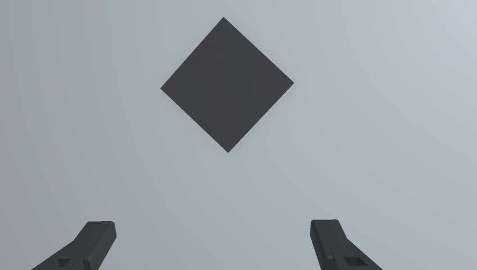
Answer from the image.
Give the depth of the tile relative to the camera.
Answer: 25.9 centimeters
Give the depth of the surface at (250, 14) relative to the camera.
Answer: 25.8 centimeters
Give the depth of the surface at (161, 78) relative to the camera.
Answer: 26.9 centimeters
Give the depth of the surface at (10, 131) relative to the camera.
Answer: 28.5 centimeters
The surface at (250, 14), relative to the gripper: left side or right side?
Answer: Right
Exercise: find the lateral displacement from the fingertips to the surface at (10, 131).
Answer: Left: 19.8 centimeters
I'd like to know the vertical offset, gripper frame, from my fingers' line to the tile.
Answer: Up: 1.6 centimeters
